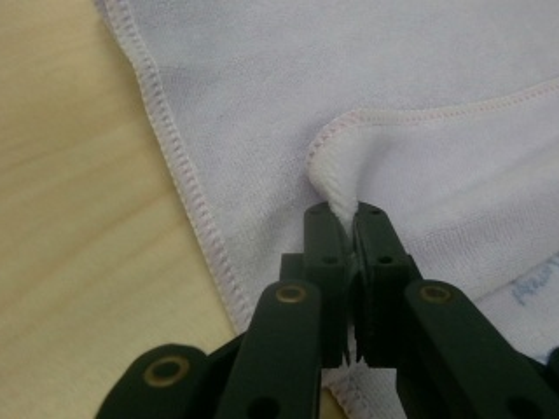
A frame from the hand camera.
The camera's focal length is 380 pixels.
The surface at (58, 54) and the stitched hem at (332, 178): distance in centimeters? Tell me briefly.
Best guess: 11.0 cm.
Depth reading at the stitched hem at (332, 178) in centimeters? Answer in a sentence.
The camera is 10.6 cm from the stitched hem at (332, 178).
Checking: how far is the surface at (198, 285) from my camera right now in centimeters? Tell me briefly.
10.3 cm, roughly.
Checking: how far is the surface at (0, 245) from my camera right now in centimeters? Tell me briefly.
11.0 cm.
